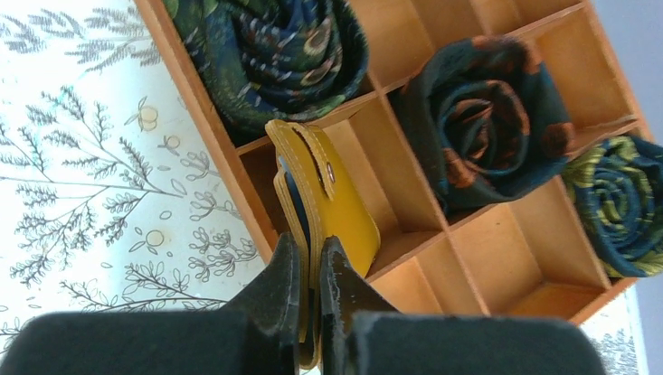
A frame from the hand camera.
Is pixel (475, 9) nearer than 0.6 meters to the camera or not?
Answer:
yes
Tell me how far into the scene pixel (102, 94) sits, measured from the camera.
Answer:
around 0.210 meters
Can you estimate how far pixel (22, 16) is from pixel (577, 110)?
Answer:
around 0.357 meters
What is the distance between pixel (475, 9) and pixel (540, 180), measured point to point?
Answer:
around 0.109 meters
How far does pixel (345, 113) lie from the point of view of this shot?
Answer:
around 0.214 meters
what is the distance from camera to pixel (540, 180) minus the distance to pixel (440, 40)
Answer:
around -0.058 meters
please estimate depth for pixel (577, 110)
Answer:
around 0.290 meters
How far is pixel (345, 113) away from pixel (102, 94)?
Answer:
around 0.134 meters
